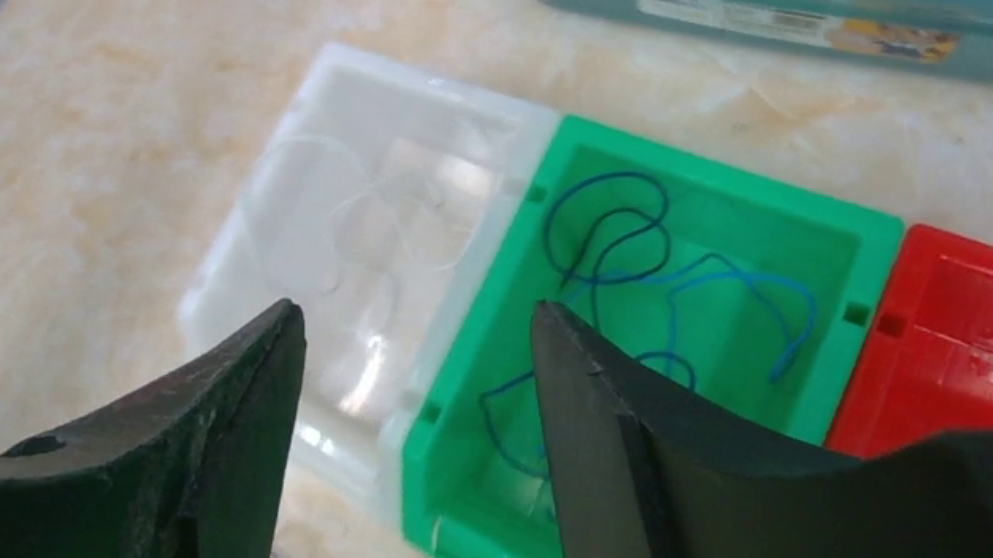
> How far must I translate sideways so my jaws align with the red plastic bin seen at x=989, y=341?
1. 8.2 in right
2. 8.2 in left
1
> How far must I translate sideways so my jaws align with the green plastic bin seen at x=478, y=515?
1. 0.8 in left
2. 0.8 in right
2
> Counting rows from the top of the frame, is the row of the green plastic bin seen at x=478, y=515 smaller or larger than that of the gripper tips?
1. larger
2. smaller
1
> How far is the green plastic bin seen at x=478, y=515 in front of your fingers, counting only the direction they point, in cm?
0.7 cm
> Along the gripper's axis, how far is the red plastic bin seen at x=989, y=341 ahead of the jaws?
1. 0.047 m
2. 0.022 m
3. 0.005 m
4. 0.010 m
1
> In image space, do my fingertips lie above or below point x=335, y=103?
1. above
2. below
2
